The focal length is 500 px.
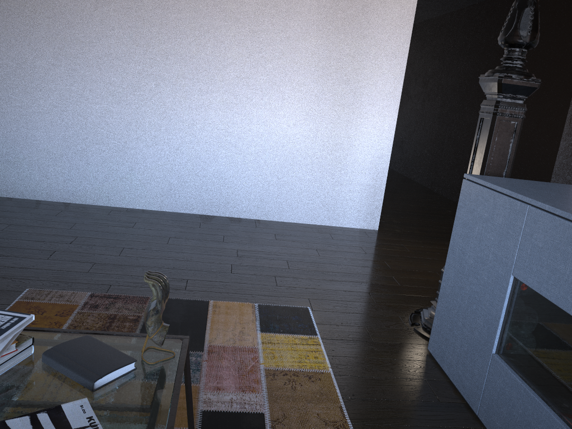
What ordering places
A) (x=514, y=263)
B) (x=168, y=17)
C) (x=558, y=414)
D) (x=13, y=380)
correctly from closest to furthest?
1. (x=13, y=380)
2. (x=558, y=414)
3. (x=514, y=263)
4. (x=168, y=17)

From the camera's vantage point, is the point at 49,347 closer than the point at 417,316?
Yes

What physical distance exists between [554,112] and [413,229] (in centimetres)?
164

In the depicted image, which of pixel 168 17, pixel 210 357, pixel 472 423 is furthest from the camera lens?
pixel 168 17

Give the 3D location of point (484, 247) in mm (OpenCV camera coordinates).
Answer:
(755, 112, 1882)

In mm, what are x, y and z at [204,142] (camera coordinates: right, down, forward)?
(-667, -611, 4037)

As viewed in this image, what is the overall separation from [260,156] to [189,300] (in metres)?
1.88

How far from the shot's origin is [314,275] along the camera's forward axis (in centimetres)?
309

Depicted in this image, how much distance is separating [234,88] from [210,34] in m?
0.44

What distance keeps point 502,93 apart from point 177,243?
2195 mm

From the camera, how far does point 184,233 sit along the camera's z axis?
361 centimetres

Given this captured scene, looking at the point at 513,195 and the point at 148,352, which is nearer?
the point at 148,352

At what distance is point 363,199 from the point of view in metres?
4.30

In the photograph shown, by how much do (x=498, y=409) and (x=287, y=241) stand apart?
2201mm

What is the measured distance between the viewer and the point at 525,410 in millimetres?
1559

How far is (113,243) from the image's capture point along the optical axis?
3.22 metres

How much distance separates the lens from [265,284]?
2855 mm

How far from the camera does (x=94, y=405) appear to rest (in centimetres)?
103

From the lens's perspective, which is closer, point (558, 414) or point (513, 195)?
point (558, 414)

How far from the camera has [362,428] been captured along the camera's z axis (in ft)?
5.58

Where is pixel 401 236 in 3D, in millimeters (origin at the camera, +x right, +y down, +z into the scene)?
(1000, 163, 4273)

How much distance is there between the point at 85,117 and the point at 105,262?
60.6 inches

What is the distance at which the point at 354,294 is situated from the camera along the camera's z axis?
113 inches
